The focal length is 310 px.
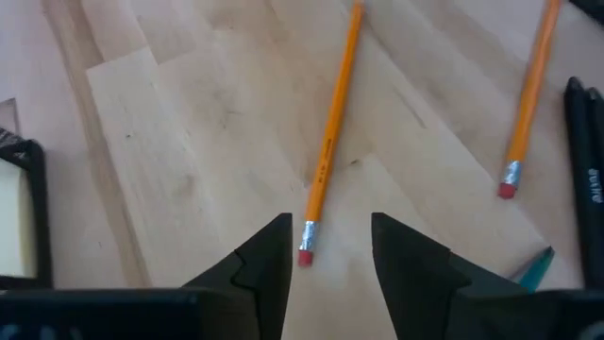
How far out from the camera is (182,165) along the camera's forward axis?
168 mm

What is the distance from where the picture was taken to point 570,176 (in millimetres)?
163

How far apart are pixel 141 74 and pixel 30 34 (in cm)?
9.2

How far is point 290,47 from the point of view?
0.202 metres

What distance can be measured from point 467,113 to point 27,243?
0.242 meters

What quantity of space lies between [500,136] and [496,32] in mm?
84

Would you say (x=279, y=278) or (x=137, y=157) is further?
(x=137, y=157)

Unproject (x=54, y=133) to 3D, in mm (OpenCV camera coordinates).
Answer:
(-147, -23, 178)

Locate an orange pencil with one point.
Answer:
(329,132)

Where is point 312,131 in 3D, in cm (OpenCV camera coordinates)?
(0.5, -2.3, 17.6)

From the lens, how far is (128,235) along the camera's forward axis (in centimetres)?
15.3

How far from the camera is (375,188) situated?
16.2cm

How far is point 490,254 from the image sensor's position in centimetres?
14.7

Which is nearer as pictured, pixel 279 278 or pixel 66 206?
pixel 279 278

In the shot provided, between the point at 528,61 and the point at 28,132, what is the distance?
31.0 centimetres

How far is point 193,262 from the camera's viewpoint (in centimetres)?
14.8

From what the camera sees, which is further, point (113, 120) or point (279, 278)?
point (113, 120)

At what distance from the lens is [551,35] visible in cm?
20.4
